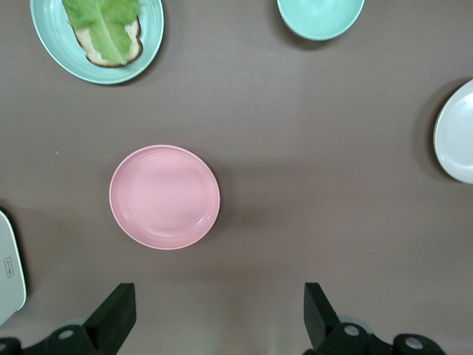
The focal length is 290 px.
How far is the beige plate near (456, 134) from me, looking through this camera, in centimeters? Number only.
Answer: 52.7
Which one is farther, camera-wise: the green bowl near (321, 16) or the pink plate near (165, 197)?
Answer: pink plate
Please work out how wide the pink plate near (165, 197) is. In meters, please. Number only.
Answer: 0.199
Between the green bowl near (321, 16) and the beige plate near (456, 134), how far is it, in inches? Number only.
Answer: 13.0
